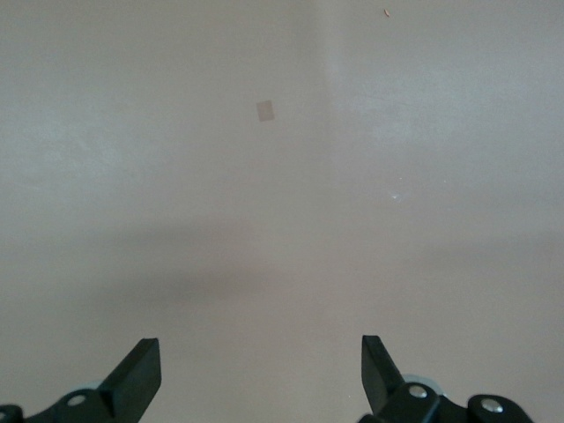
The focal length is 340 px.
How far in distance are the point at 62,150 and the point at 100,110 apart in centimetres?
9.0

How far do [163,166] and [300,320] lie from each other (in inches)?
13.40

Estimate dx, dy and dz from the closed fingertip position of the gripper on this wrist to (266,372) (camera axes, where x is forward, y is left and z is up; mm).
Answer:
(436, 22, -215)

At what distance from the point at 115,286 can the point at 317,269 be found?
342 mm

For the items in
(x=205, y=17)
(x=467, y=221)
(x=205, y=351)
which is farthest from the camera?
(x=205, y=351)

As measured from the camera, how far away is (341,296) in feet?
1.888

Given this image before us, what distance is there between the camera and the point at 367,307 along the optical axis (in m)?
0.578

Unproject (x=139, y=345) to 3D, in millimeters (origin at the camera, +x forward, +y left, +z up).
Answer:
(147, 63, -56)

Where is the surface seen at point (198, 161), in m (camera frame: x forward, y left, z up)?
(0.539, 0.136, 0.085)

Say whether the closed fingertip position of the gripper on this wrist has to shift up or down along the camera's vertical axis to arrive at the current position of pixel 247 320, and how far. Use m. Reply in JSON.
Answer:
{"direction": "down", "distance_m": 0.117}

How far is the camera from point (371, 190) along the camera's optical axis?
1.790 feet

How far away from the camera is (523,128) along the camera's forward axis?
528mm

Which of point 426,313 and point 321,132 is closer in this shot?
point 321,132

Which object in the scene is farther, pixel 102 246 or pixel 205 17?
pixel 102 246

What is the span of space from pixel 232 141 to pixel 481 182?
15.82 inches

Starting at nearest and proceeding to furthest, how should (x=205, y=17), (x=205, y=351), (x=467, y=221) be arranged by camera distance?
(x=205, y=17) < (x=467, y=221) < (x=205, y=351)

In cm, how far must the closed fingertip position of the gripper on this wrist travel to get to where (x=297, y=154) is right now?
40.5

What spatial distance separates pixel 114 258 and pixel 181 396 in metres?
0.275

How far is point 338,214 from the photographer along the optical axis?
0.552 meters

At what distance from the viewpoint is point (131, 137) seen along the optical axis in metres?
0.534

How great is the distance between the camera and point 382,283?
57.1 centimetres

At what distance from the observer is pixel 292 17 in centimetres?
50.4

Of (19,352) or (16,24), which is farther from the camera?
(19,352)

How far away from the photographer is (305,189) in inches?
21.48

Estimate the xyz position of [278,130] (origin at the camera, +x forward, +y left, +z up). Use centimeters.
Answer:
(53.1, 0.9, 13.1)

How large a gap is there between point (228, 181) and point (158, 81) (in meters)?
0.186

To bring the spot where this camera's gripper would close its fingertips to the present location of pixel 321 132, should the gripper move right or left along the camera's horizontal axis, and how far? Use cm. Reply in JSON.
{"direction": "right", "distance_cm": 6.7}
